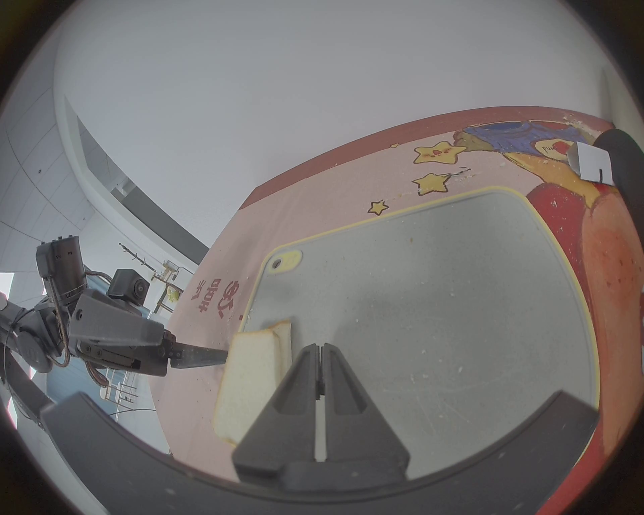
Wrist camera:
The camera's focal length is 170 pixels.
Query: From the camera, how far is the spot at pixel (458, 260) in centimetres? Spell it out.
Result: nine centimetres
Query: What's the camera's distance to the spot at pixel (418, 340) in centimetres? Spell it out.
Result: eight centimetres
Query: please estimate depth for the spot at pixel (330, 191)
Give it in centimetres. Spell it out.
Result: twenty-three centimetres
Query: Compute the depth of the spot at pixel (324, 302) in camera coordinates. Give it in centimetres. Spell it out.
Result: thirteen centimetres
Query: How far off is the spot at pixel (274, 168) from whoever took this picture in centimetres? Spell it out.
Result: forty-four centimetres
Query: I'd like the distance from the camera to the spot at pixel (348, 319). Give it in centimetres. Spell it out.
Result: eleven centimetres
Query: How far are the spot at pixel (418, 340) and the spot at pixel (348, 319) from each other in centimetres? Spell it out.
Result: five centimetres
Query: Compute the depth of the spot at pixel (389, 410) in camera coordinates. Give it in centimetres. Spell it out.
Result: seven centimetres
